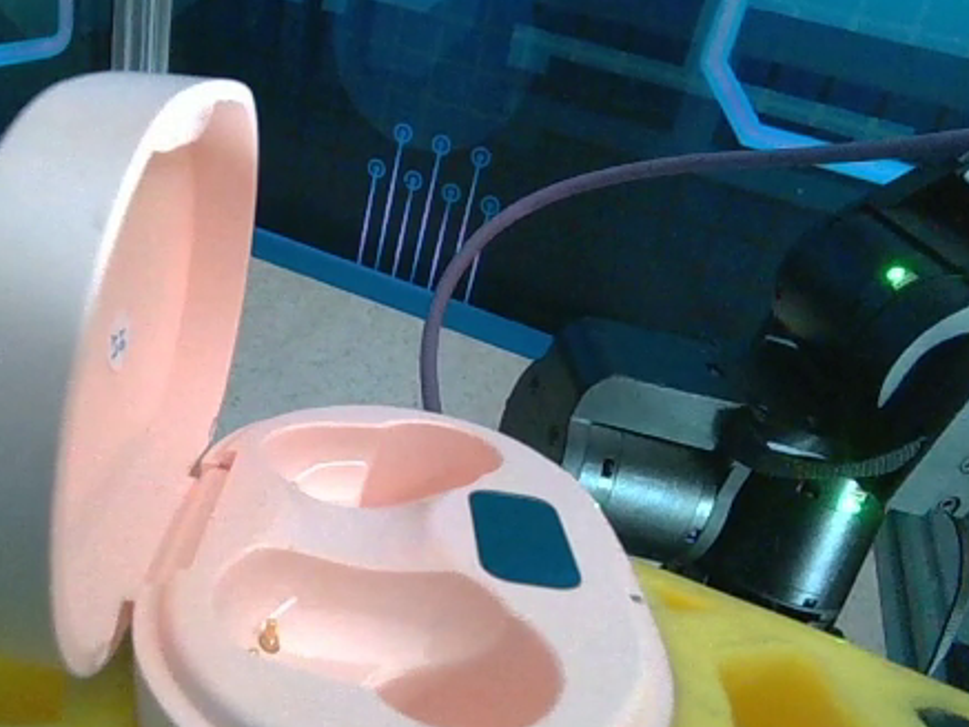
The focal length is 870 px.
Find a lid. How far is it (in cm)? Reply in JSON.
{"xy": [72, 377], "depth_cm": 5.6}
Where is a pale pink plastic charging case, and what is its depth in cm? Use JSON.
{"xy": [344, 639], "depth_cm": 7.4}
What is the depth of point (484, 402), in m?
0.64
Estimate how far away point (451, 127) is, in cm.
73.6
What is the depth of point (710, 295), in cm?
69.4
